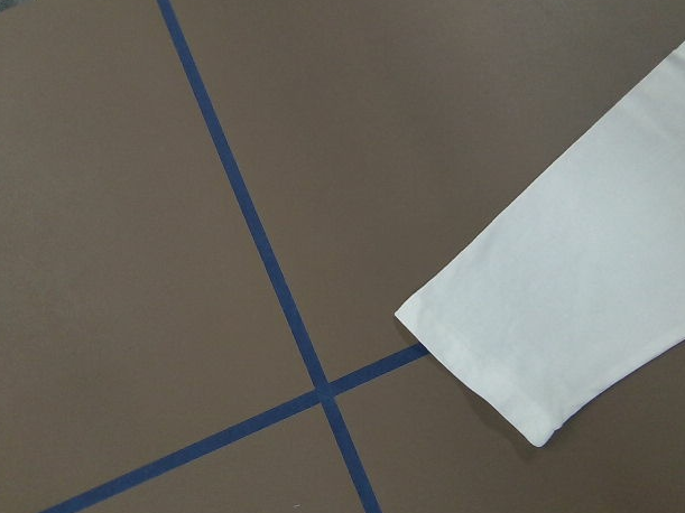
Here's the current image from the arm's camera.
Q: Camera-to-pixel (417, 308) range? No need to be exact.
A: around 367 mm
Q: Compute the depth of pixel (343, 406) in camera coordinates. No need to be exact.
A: around 357 mm
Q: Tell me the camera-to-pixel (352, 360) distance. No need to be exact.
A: around 363 mm
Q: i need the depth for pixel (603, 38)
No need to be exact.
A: around 404 mm
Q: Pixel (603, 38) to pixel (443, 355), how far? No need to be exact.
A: around 278 mm
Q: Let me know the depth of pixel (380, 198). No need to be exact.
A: around 387 mm
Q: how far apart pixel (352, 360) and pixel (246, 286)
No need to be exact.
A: around 93 mm
